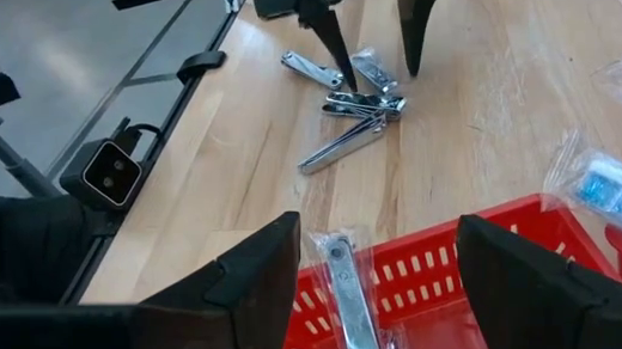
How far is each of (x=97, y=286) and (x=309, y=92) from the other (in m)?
0.233

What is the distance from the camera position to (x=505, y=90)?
0.288m

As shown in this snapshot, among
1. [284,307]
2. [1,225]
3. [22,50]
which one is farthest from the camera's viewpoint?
[22,50]

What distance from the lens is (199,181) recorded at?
1.111 feet

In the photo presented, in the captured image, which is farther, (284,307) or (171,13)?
(171,13)

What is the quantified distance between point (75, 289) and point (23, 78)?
3.196m

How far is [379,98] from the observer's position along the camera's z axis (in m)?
0.315

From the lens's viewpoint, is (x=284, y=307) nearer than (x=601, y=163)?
Yes

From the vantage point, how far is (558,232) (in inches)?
6.50

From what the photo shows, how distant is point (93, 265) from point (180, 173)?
0.317 ft

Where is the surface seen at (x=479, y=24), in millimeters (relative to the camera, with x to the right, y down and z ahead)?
(158, -141, 349)

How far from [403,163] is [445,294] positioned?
0.105 metres

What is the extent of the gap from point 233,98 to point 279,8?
0.427 feet

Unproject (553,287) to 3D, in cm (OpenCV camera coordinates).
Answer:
(4.0, 1.9, 6.2)

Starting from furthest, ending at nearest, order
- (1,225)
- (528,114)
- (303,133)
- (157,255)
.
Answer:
(1,225)
(303,133)
(157,255)
(528,114)

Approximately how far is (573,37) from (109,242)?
41.4 centimetres

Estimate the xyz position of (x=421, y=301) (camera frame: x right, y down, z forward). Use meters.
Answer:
(0.058, 0.067, 0.203)

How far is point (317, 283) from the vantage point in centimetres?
19.2

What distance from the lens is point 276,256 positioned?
0.081 m

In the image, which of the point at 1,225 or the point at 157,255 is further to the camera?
the point at 1,225

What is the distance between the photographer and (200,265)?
11.10 inches

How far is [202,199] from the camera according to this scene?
0.323 meters

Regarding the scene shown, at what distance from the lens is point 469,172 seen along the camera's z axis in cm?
25.4
